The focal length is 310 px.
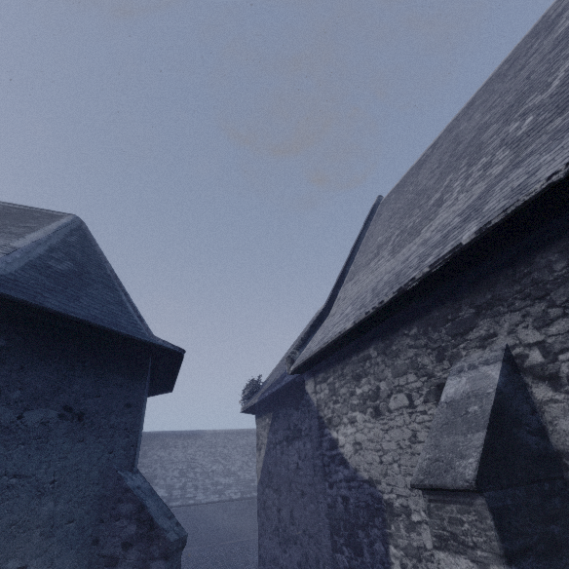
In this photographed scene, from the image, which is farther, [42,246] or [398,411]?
[42,246]

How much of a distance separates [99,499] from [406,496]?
15.5 ft

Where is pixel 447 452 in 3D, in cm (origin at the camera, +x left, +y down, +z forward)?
(-142, 146, 267)

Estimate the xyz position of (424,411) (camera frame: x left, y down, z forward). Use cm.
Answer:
(-181, 165, 400)

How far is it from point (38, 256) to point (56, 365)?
7.87 ft

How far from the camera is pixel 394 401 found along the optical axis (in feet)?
14.8

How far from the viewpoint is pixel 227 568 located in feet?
56.0

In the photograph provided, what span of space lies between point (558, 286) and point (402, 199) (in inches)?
251

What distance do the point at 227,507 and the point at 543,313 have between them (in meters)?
30.8

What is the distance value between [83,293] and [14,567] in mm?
4163

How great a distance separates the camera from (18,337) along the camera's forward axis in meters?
4.70

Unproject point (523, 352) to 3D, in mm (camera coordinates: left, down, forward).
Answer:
(-2324, 660, 3008)

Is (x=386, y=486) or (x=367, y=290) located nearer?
(x=386, y=486)

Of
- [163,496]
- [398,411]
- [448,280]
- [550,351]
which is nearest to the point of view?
[550,351]

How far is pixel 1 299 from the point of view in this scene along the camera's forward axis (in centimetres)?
429

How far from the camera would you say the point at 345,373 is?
19.0 feet

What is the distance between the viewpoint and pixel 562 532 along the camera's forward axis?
233cm

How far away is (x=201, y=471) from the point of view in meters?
28.7

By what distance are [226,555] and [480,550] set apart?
22.9 metres

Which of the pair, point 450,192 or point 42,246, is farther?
point 42,246

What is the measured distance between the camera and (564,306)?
2753 millimetres

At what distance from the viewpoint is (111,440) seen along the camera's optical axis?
17.8 feet

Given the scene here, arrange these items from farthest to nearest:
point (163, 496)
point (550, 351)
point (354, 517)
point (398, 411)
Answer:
point (163, 496) > point (354, 517) > point (398, 411) > point (550, 351)
